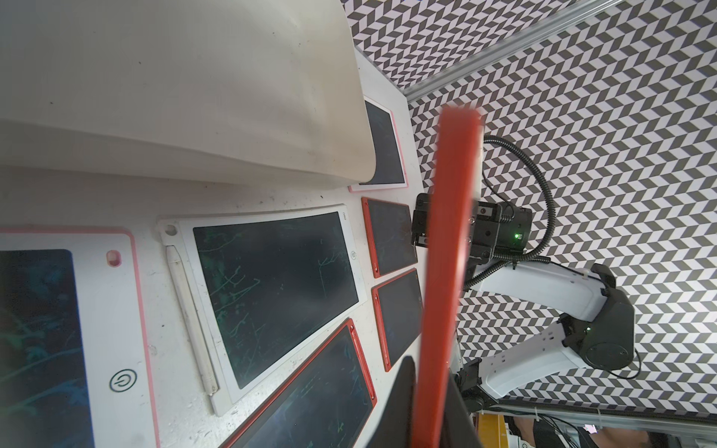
The point at x=540, y=391 or the white stylus near x=191, y=322: which one is nearer the camera? The white stylus near x=191, y=322.
camera to the point at x=619, y=343 distance pls
(in cm) 36.8 centimetres.
Compute the depth of the point at x=404, y=384 in camera coordinates. (in cm) 7.1 centimetres.
What depth would a depth sensor at the camera report for the point at x=350, y=412, in cm? 6.0 centimetres.
The point at x=404, y=384 from the white stylus near x=191, y=322, distance, in cm? 21.5 centimetres.
